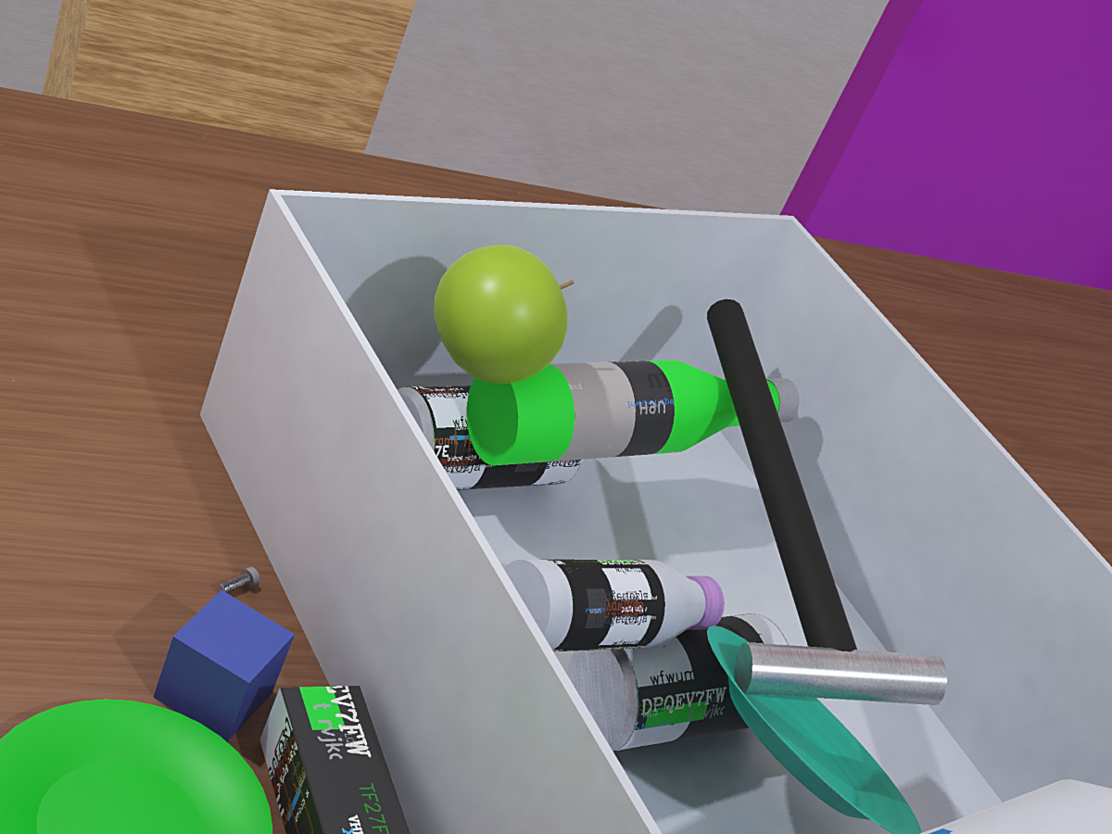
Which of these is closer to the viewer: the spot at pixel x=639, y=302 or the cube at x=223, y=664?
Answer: cube at x=223, y=664
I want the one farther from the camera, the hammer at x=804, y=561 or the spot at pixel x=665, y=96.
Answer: spot at pixel x=665, y=96
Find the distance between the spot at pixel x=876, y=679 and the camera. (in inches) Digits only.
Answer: 35.7
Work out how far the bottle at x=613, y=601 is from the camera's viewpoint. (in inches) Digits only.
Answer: 35.2
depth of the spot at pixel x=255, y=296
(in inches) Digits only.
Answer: 39.5
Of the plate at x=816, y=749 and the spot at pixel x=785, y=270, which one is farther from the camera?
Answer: spot at pixel x=785, y=270
